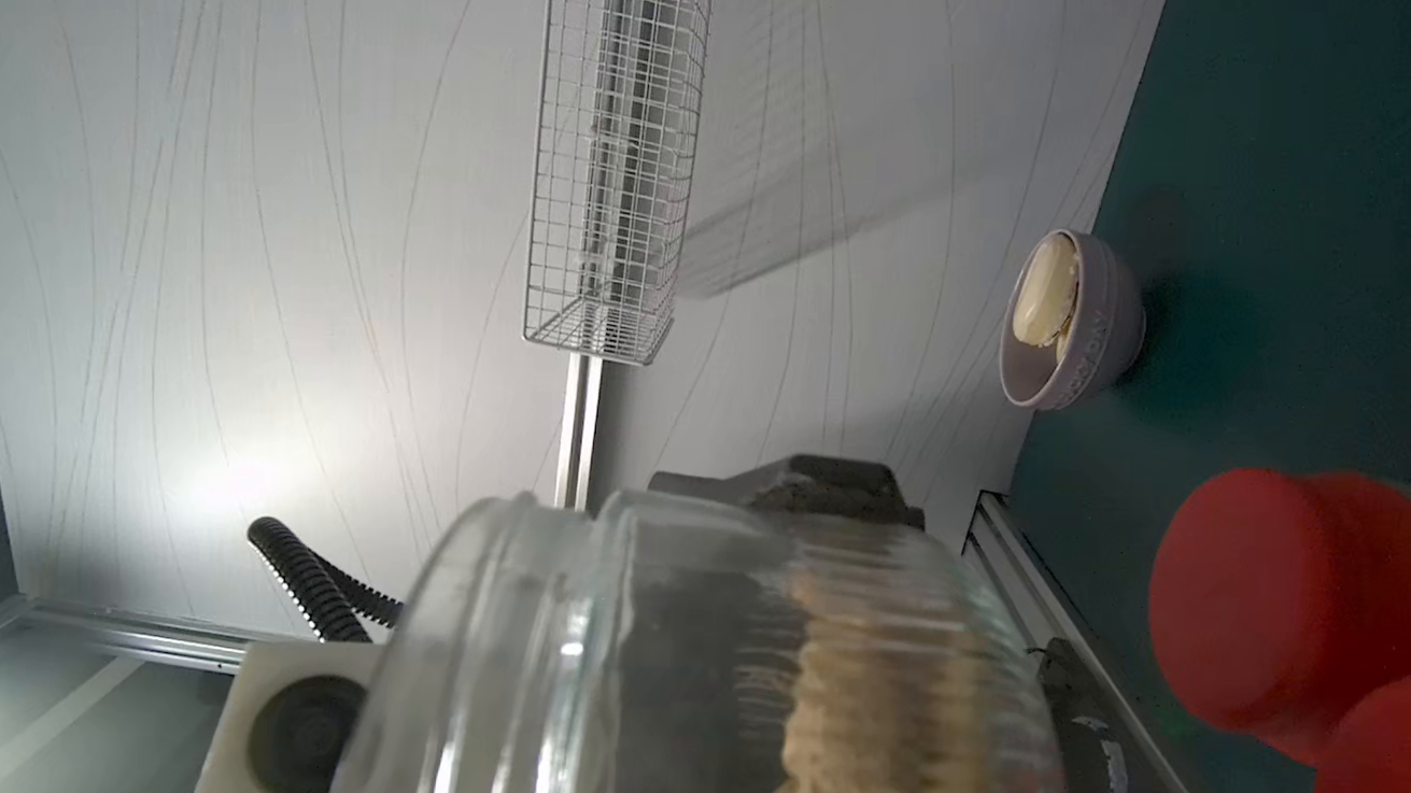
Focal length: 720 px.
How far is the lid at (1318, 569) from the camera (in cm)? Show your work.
True size ≈ 6.5 cm
Edges: (1251, 731), (1358, 476)
Apparent size = √((1358 − 1251)² + (731 − 476)²) = 277 px
Depth = focal length × true size / apparent size = 720 × 6.5 / 277 = 16.9 cm
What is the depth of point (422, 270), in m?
0.654
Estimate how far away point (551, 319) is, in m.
0.653
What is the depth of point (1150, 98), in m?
0.530
